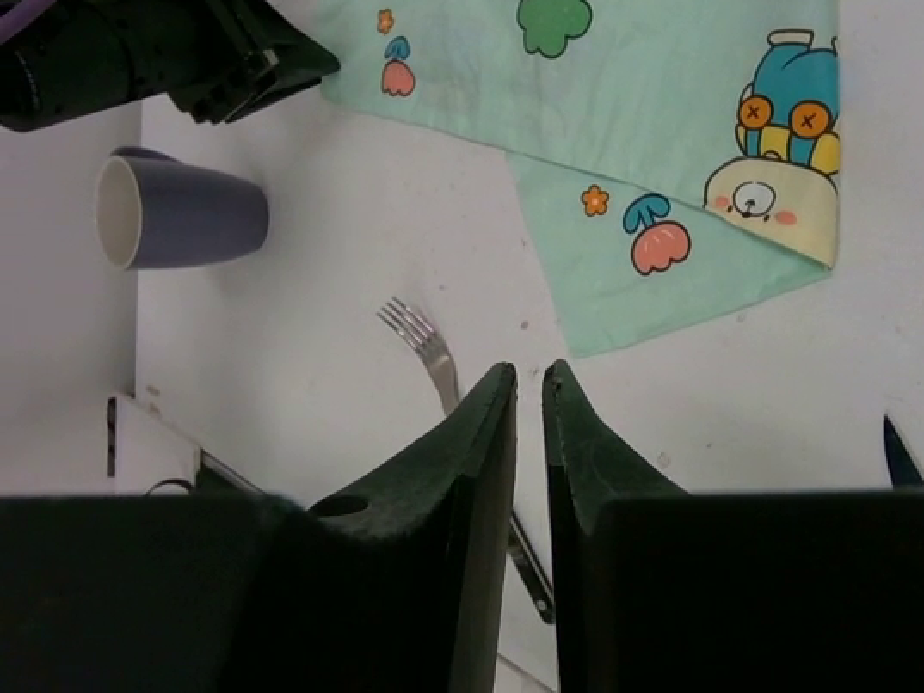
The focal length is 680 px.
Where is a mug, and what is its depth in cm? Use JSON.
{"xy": [169, 212], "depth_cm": 47.0}
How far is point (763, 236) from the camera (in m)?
0.29
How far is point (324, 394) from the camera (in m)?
0.51
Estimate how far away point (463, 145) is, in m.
0.40
